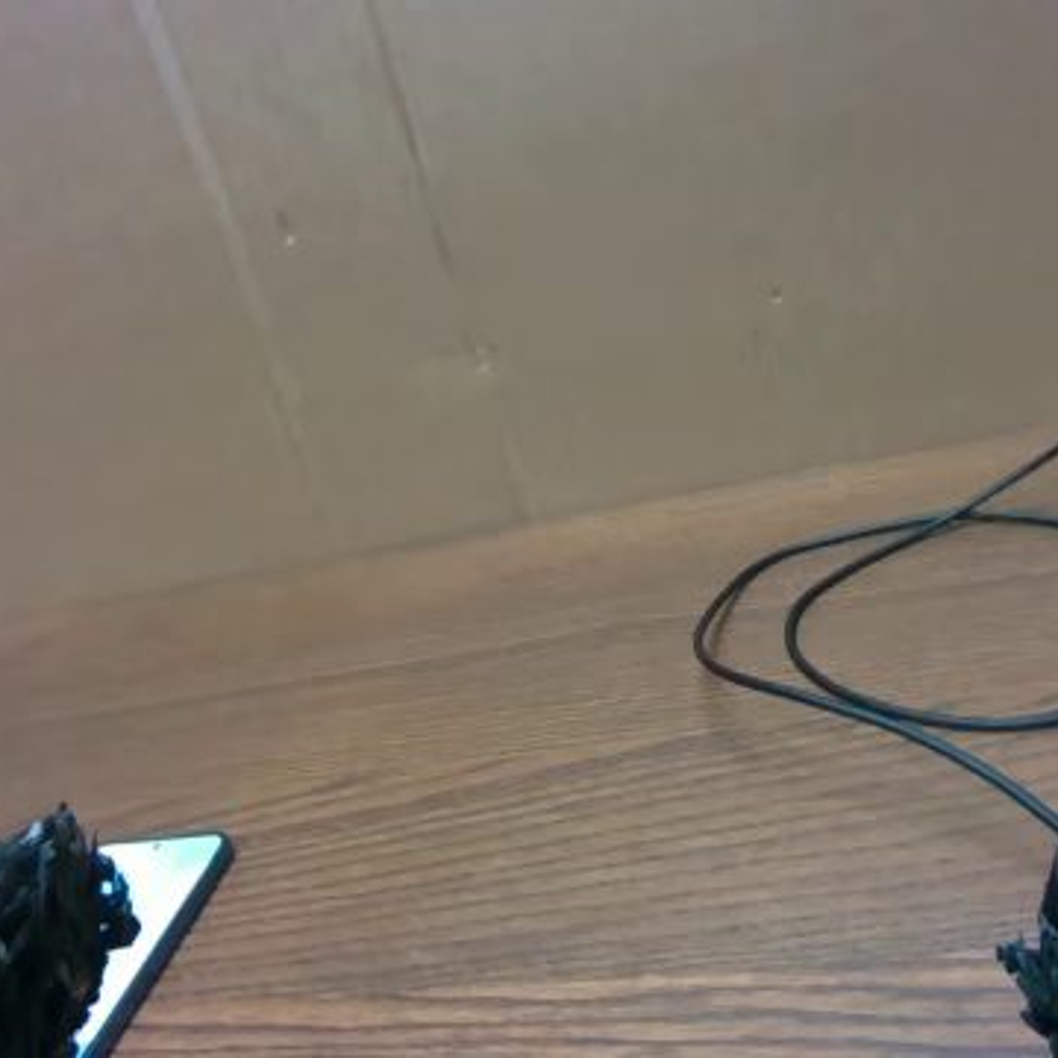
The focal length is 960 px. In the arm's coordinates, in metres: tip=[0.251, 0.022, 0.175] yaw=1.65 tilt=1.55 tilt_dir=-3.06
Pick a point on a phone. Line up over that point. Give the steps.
Phone: at (171, 868)
Going straight down, the gripper lands: below the image
Error right in the image ~ -0.231 m
Error up in the image ~ 0.231 m
Image right, in the arm's axes = (cos(yaw), sin(yaw)) = (cos(1.65), sin(1.65)) = (-0.079, 0.997)
Image up, in the arm's axes = (-sin(yaw), cos(yaw)) = (-0.997, -0.079)
Move = error right * image right + error up * image up = -0.231 * (-0.079, 0.997) + 0.231 * (-0.997, -0.079) = (-0.212, -0.249) m
Target = tip + move = (0.251, 0.022) + (-0.212, -0.249) = (0.039, -0.227) m
Length of the move = sqrt((-0.212)**2 + (-0.249)**2) = 0.327 m
Lined up already (within 0.02 m)? 0.327 >= 0.02, so no
